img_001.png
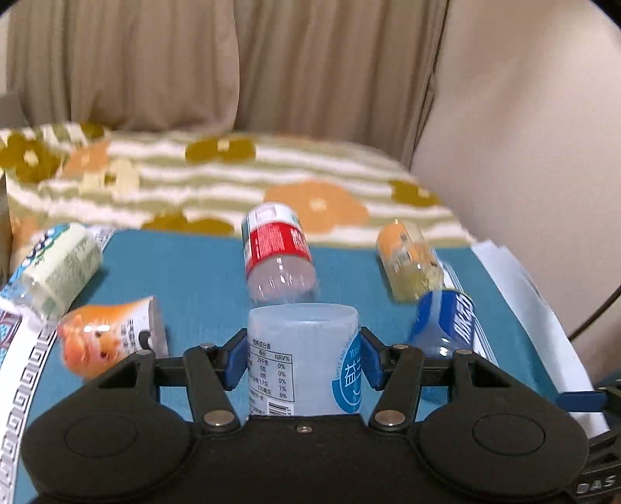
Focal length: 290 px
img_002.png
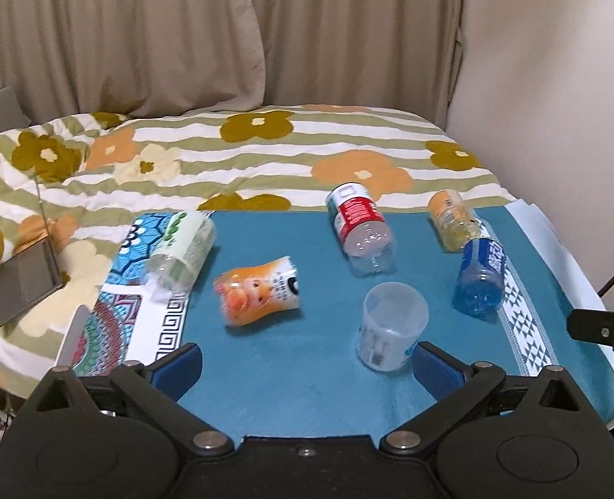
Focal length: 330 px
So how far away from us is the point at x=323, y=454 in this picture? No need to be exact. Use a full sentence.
The camera sees the point at x=323, y=454 at a depth of 6 cm.
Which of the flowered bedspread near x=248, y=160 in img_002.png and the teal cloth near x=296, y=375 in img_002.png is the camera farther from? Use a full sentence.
Looking at the flowered bedspread near x=248, y=160 in img_002.png and the teal cloth near x=296, y=375 in img_002.png, the one further back is the flowered bedspread.
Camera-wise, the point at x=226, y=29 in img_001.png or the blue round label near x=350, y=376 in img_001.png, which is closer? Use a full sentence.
Depth-wise, of the point at x=226, y=29 in img_001.png and the blue round label near x=350, y=376 in img_001.png, the nearer is the blue round label near x=350, y=376 in img_001.png.
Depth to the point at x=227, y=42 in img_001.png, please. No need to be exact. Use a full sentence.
The range from the camera to the point at x=227, y=42 in img_001.png is 83 cm.
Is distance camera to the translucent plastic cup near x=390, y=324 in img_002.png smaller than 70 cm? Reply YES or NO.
YES
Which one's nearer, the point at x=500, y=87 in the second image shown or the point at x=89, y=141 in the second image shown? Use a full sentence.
From the camera's viewpoint, the closer of the point at x=500, y=87 in the second image shown and the point at x=89, y=141 in the second image shown is the point at x=500, y=87 in the second image shown.
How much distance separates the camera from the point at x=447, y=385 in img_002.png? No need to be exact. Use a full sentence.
In camera coordinates, the point at x=447, y=385 in img_002.png has a depth of 10 cm.
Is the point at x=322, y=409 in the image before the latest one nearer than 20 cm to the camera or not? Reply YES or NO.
YES
